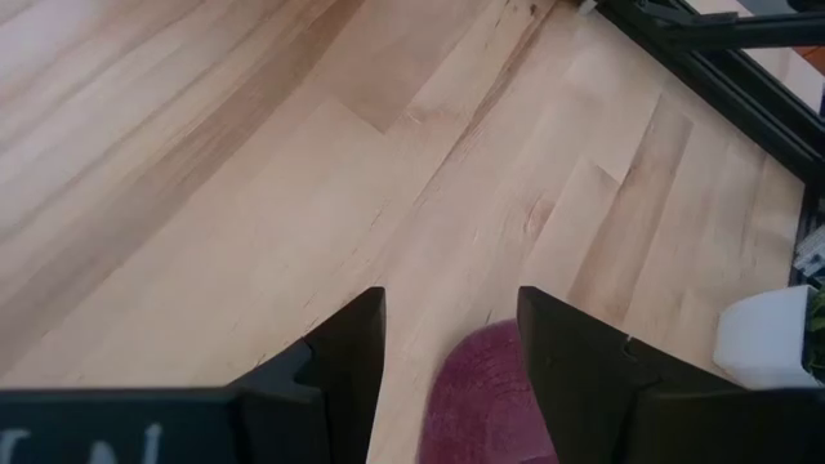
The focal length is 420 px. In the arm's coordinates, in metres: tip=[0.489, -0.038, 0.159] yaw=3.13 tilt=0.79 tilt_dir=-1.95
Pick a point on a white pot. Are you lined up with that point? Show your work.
White pot: at (767, 338)
Going straight down, the gripper lands at: (342, 360)
Error right in the picture ≈ 0.299 m
Error up in the picture ≈ 0.017 m
Picture right, in the arm's axes = (cos(yaw), sin(yaw)) = (cos(3.13), sin(3.13)) = (-1.000, 0.012)
Picture up, in the arm's axes = (-sin(yaw), cos(yaw)) = (-0.012, -1.000)
Move = error right × picture right + error up × picture up = 0.299 × (-1.000, 0.012) + 0.017 × (-0.012, -1.000) = (-0.299, -0.013) m
Goal = tip + move = (0.489, -0.038) + (-0.299, -0.013) = (0.190, -0.051) m
Length of the move = √((-0.299)² + (-0.013)²) = 0.299 m
Lined up (within 0.02 m)? 0.299 ≥ 0.02, so no
